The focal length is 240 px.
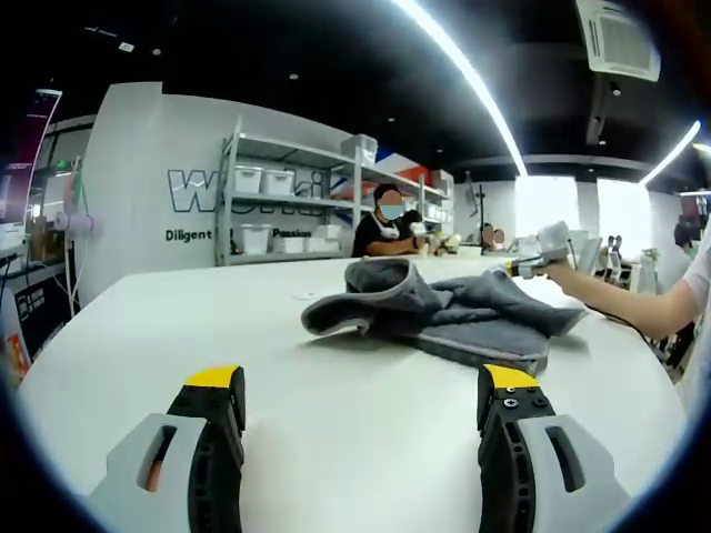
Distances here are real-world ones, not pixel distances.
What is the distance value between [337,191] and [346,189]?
0.473ft

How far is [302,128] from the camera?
285.5 cm

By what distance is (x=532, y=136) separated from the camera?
3.050 metres

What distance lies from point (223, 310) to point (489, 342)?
37.0cm

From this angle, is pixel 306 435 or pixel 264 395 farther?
pixel 264 395

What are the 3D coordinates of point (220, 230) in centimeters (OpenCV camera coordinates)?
(-148.1, -38.5, 217.7)

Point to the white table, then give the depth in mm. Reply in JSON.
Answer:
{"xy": [167, 333], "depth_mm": 214}

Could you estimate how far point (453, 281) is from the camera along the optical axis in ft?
1.192

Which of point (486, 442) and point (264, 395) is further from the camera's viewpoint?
point (264, 395)

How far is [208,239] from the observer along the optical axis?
218.0 centimetres

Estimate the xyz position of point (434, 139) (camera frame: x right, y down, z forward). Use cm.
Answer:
(140.9, -239.4, 382.0)

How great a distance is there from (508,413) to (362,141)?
3.285 metres

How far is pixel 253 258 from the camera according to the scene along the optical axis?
2062mm

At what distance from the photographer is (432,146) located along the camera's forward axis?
411.3 centimetres

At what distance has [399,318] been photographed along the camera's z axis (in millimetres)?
243

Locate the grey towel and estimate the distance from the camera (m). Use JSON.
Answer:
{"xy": [444, 311], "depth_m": 0.255}

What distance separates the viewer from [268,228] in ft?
7.306

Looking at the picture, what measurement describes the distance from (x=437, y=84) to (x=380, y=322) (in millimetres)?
3240

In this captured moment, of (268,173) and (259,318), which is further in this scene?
(268,173)
